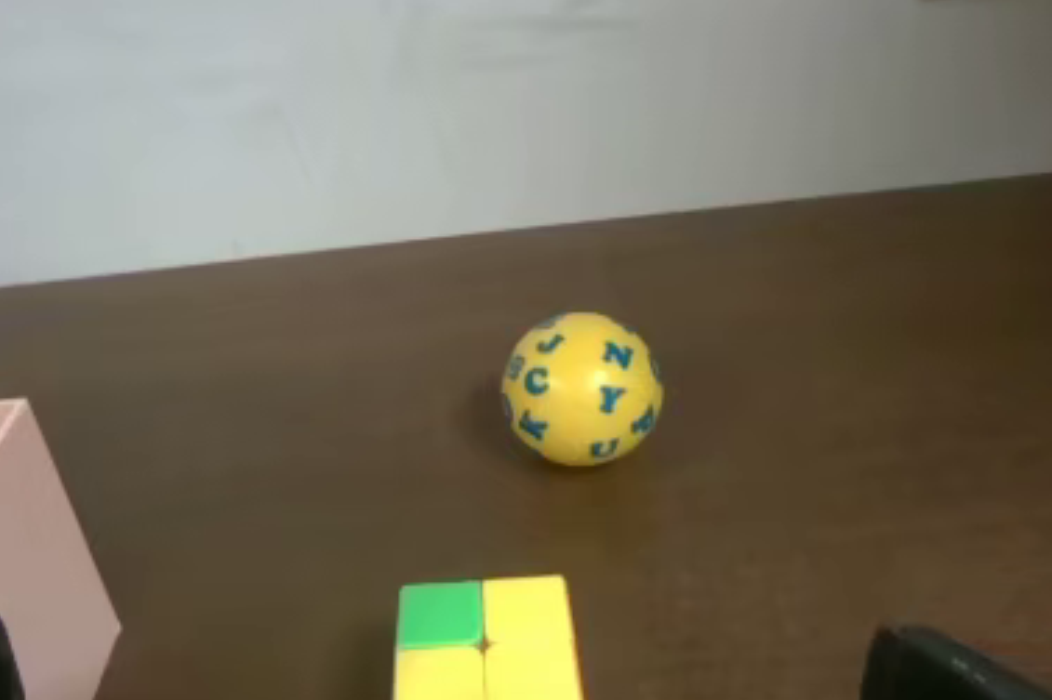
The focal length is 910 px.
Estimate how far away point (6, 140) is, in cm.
58.3
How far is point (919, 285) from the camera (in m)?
0.507
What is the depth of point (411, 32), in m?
0.562
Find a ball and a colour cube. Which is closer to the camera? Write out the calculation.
Ball: pixel (581, 375), depth ≈ 35.6 cm
Colour cube: pixel (489, 695), depth ≈ 23.4 cm
Depths: 23.4 < 35.6
Answer: colour cube
